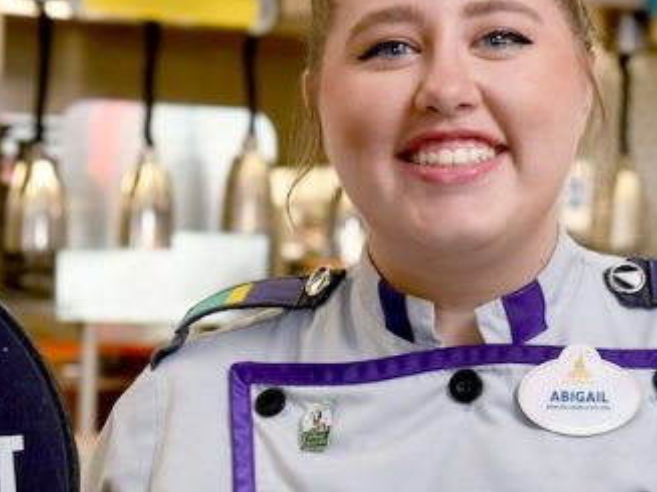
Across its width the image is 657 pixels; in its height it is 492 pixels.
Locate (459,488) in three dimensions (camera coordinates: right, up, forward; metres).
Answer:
(0.10, -0.18, 1.47)

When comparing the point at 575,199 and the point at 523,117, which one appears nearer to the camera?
the point at 523,117

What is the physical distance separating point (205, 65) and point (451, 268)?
565 cm

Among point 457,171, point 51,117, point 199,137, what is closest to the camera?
point 457,171

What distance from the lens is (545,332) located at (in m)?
1.54

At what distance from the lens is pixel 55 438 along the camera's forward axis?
130 centimetres

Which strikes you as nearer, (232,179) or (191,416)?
(191,416)

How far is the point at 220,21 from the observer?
3.65m

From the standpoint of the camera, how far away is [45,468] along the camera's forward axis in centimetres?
130

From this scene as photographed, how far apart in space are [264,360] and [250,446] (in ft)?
0.30

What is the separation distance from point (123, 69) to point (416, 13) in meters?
5.58

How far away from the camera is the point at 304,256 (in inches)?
212

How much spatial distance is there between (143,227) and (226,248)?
0.76 metres

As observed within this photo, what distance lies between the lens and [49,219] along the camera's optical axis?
365 centimetres

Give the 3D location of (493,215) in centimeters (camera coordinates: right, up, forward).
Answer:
(12, 2, 144)

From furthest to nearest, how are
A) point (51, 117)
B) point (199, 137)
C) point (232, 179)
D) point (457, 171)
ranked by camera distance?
point (51, 117) > point (199, 137) > point (232, 179) > point (457, 171)

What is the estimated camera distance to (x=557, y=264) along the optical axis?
5.12ft

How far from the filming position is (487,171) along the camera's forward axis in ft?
4.71

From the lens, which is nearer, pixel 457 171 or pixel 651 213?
pixel 457 171

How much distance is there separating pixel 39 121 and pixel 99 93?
10.8 feet

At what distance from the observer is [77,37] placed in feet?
22.9

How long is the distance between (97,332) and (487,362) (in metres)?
3.20

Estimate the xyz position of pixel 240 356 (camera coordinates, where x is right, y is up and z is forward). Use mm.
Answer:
(-70, -88, 1605)
